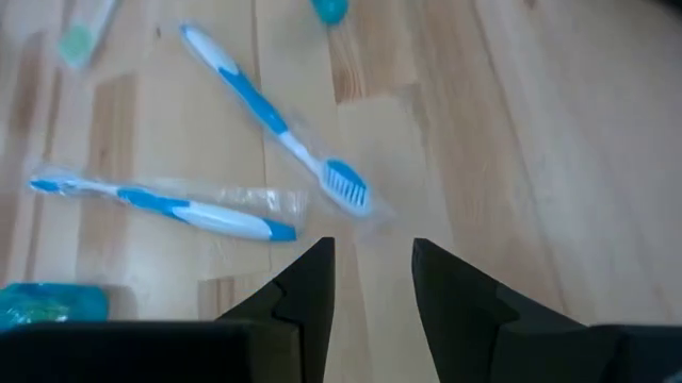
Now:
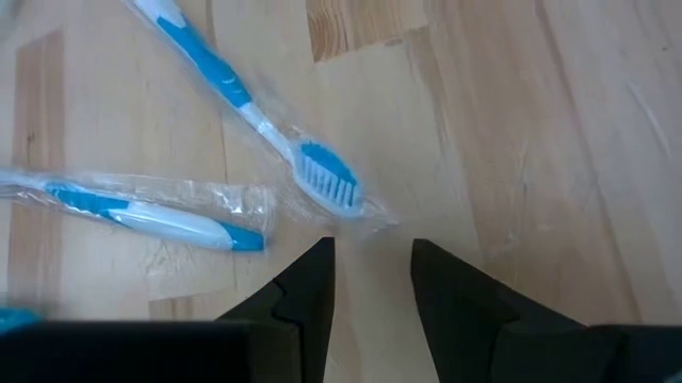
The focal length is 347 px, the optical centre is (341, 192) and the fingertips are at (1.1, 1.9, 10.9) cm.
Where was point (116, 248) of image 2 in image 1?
[174, 238]
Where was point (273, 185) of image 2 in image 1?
[304, 190]
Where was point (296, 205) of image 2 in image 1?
[321, 206]
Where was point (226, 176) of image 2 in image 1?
[265, 182]
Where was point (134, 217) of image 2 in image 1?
[192, 214]
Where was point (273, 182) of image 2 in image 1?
[304, 188]
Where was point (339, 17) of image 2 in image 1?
[355, 74]
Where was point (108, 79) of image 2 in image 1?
[172, 110]
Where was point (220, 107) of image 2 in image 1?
[262, 134]
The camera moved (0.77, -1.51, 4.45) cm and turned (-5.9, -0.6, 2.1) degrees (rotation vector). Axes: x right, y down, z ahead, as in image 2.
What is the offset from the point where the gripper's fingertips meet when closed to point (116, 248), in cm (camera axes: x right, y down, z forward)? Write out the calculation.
Same point in image 1: (174, 238)
Lens distortion: small
With the camera's turn undone = (174, 238) rotated by (5.9, 0.6, -2.1) degrees = (181, 208)
Shift in x = 181 - 116 = 65 px
Pixels from centre = 181 - 341 = -160 px
Depth = (focal length * move right - pixels from centre * move ahead) / shift = (347 * 0.77 - (-160) * 4.45) / 65 = (267.19 - (-712)) / 65 = 979.19 / 65 = 15.1 cm
Right of the camera = (x - centre x) * depth / focal length = (116 - 341) * 15.1 / 347 = -9.8 cm
Down from the camera = (y - centre y) * depth / focal length = (248 - 192) * 15.1 / 347 = 2.4 cm
From the fingertips = (right, down, depth) - fingertips = (-9.8, 2.4, 15.1) - (1.1, 1.9, 10.9) = (-10.9, 0.5, 4.2) cm
Would the fingertips close on that exact spot? no
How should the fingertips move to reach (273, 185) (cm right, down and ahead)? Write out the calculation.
Same point in image 1: (304, 190)
Lens distortion: small
With the camera's turn undone = (304, 190) rotated by (5.9, 0.6, -2.1) degrees = (307, 155)
Shift in x = 307 - 273 = 34 px
Pixels from centre = 307 - 341 = -34 px
Depth = (focal length * move right - pixels from centre * move ahead) / shift = (347 * 0.77 - (-34) * 4.45) / 34 = (267.19 - (-151.3)) / 34 = 418.49 / 34 = 12.3 cm
Right of the camera = (x - centre x) * depth / focal length = (273 - 341) * 12.3 / 347 = -2.4 cm
Down from the camera = (y - centre y) * depth / focal length = (185 - 192) * 12.3 / 347 = -0.2 cm
From the fingertips = (right, down, depth) - fingertips = (-2.4, -0.2, 12.3) - (1.1, 1.9, 10.9) = (-3.5, -2.1, 1.4) cm
Would the fingertips close on that exact spot? no
